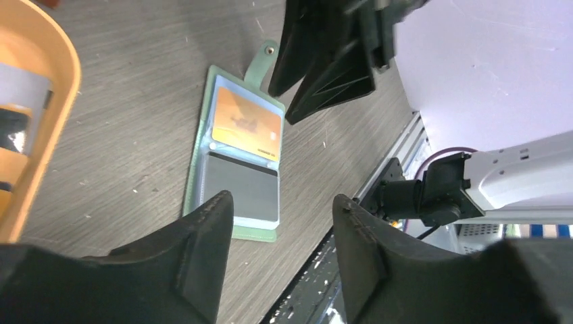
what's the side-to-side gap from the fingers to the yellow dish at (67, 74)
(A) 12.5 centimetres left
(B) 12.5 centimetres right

A

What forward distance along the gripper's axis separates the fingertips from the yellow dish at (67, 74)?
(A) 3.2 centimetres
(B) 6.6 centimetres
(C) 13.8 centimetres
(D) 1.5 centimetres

B

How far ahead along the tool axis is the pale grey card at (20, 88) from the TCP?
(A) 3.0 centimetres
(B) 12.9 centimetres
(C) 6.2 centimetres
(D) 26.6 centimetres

C

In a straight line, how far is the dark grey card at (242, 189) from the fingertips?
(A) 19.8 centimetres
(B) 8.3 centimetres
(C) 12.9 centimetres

C

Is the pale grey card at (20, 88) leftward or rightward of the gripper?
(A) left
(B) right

A

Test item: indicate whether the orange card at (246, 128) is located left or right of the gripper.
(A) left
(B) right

A

